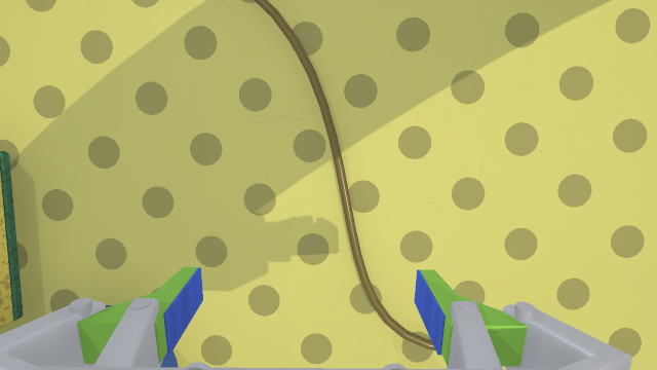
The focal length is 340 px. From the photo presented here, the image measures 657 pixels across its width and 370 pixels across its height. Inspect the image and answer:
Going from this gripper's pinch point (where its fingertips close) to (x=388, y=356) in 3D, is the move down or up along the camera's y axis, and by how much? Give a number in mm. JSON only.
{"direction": "down", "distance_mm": 80}

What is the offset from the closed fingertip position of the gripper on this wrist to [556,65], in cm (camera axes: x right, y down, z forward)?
(14.9, -10.8, 10.0)

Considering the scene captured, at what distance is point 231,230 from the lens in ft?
0.742

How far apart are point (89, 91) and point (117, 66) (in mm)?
25

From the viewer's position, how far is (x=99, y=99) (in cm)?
22.3

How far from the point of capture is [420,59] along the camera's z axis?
0.710 ft

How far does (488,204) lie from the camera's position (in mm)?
221

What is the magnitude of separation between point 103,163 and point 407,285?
0.214 metres

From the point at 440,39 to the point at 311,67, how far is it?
0.083 m

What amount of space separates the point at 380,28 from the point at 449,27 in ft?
0.140

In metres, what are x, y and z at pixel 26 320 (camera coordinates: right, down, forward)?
(-0.205, 0.091, 0.233)

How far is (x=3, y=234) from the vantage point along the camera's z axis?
0.220m

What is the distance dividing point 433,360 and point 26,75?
0.325 meters

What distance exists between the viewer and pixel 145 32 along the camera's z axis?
0.719ft

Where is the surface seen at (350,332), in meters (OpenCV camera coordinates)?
(0.015, 0.098, 0.229)

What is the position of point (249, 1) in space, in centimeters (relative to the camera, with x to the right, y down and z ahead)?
(-4.9, -11.5, 21.7)

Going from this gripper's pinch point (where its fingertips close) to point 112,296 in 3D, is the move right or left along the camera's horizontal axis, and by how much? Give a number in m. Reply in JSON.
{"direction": "left", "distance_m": 0.138}

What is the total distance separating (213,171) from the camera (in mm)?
224

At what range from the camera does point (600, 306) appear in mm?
224

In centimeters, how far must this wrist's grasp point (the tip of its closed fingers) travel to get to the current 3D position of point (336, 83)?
14.3

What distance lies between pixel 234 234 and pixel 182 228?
0.035 m

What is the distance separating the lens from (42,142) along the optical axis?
225 millimetres
